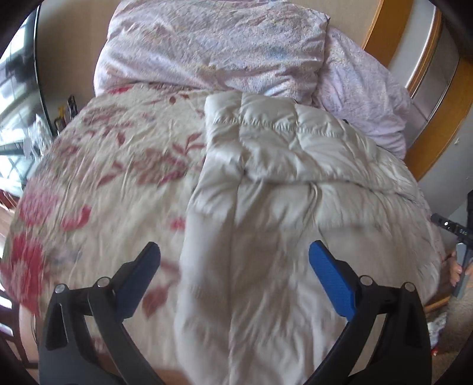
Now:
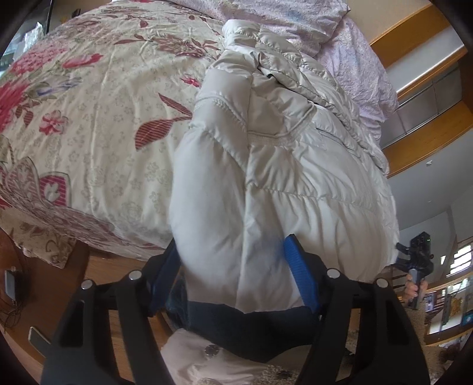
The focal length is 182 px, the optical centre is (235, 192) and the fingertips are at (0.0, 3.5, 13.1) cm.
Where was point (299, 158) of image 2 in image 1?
[296, 286]
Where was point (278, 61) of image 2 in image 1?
[266, 155]
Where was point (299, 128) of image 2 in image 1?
[299, 244]
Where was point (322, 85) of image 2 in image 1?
[326, 149]
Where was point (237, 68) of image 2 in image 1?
[217, 196]
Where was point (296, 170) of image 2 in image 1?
[287, 306]
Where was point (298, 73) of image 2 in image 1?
[292, 157]
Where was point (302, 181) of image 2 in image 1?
[293, 315]
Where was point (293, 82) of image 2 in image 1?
[288, 175]
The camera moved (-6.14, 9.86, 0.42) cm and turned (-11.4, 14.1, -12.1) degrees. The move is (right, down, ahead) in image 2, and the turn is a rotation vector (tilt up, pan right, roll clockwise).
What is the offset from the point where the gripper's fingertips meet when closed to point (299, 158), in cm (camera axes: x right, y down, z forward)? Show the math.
Same point in image 1: (296, 286)
Lens distortion: too large to triangulate
Depth by eye ~ 15.0 cm
Right of the camera ~ 5.6 cm
Down from the camera ~ -3.0 cm
From the fingertips = (right, down, depth) - fingertips = (5.6, -3.0, 15.0) - (0.0, 3.5, 13.1) = (5.6, -6.5, 1.9) cm
Would closing now pinch that exact spot? no
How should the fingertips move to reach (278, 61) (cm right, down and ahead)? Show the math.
Same point in image 1: (266, 155)
Lens distortion: too large to triangulate
Depth by eye ~ 19.8 cm
Right of the camera ~ 6.0 cm
Down from the camera ~ -18.1 cm
From the fingertips = (right, down, depth) - fingertips = (6.0, -18.1, 19.8) - (0.0, 3.5, 13.1) = (6.0, -21.6, 6.7) cm
Would closing now pinch that exact spot? no
